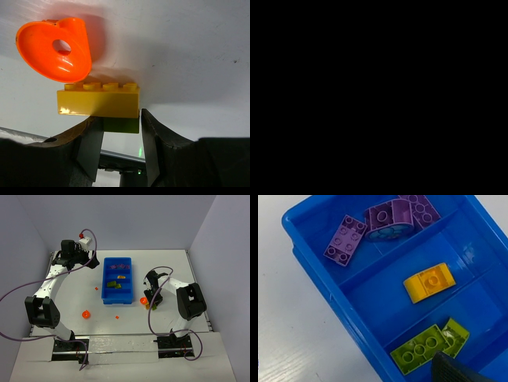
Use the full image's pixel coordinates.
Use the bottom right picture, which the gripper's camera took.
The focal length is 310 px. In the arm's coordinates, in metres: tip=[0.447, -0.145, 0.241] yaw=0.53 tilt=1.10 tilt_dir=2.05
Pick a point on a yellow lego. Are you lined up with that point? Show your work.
Yellow lego: at (429, 282)
Going straight down, the gripper lands at: (333, 372)
Offset right in the image ≈ 0.117 m
Offset up in the image ≈ 0.111 m
Image right, in the arm's axes = (cos(yaw), sin(yaw)) = (cos(0.53), sin(0.53)) = (0.863, 0.506)
Image up, in the arm's axes = (-sin(yaw), cos(yaw)) = (-0.506, 0.863)
Move = offset right × image right + offset up × image up = 0.117 × (0.863, 0.506) + 0.111 × (-0.506, 0.863) = (0.045, 0.155) m
Goal = tip + move = (0.447, -0.145) + (0.045, 0.155) = (0.492, 0.010) m
Distance to move = √(0.045² + 0.155²) = 0.161 m
Lined up (within 0.02 m)? 0.161 ≥ 0.02, so no
